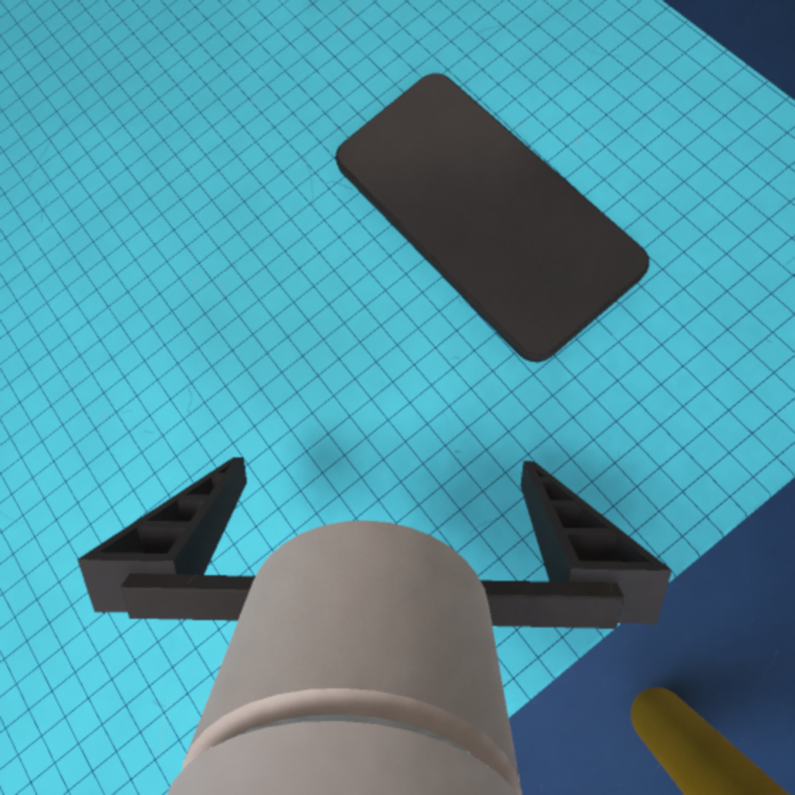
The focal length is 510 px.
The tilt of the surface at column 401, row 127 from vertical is 90 degrees.
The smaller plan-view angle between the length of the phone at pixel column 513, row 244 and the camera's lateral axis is 50 degrees.
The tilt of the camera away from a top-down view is 14 degrees.
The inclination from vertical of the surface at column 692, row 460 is 90 degrees.
